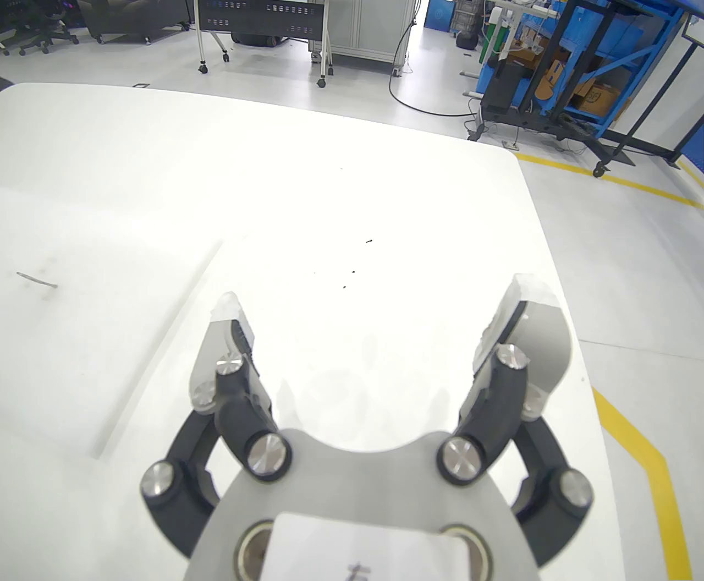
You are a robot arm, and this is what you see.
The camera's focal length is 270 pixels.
proximity winner the surface at (248, 255) vs the surface at (310, 178) = the surface at (248, 255)
additional distance the surface at (450, 16) beyond the surface at (561, 67) = 188.5 centimetres
the surface at (391, 196) z distance from camera = 34.1 centimetres
depth of the surface at (359, 450) = 18.2 centimetres
